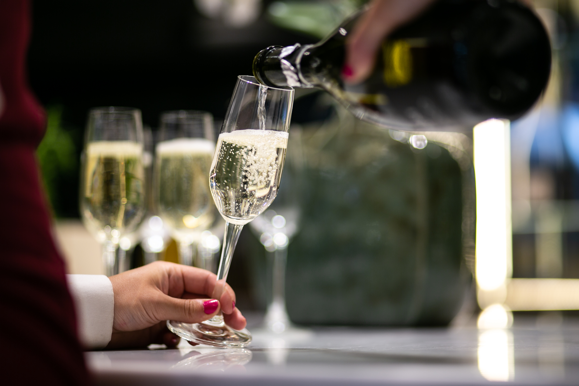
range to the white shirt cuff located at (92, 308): 76 cm.
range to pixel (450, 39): 93 cm.
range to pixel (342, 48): 95 cm.
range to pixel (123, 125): 105 cm.
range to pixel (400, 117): 99 cm.
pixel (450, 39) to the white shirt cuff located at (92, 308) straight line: 47 cm.
